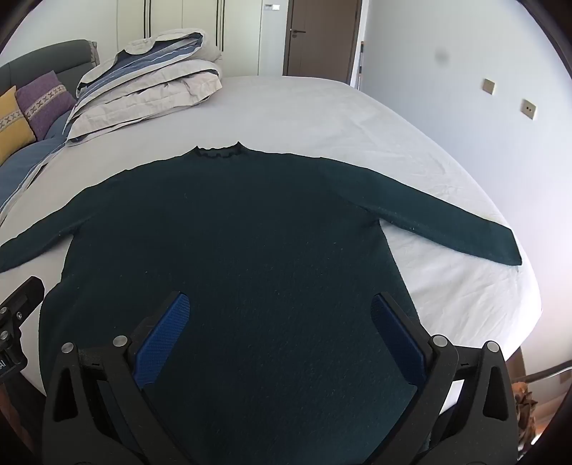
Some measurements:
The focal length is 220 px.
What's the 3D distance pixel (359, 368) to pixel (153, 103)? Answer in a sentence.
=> The straight-line distance between pixel (359, 368) and pixel (153, 103) is 93.4 centimeters.
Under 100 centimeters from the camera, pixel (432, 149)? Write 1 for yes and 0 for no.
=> 1
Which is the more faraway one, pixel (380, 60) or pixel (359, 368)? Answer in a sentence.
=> Of pixel (380, 60) and pixel (359, 368), the one sitting further away is pixel (380, 60).
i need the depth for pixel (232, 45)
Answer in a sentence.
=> The distance from the camera to pixel (232, 45) is 156.8 centimeters.
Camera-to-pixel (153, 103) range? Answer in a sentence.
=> Seen from the camera, pixel (153, 103) lies at a depth of 62.2 centimeters.
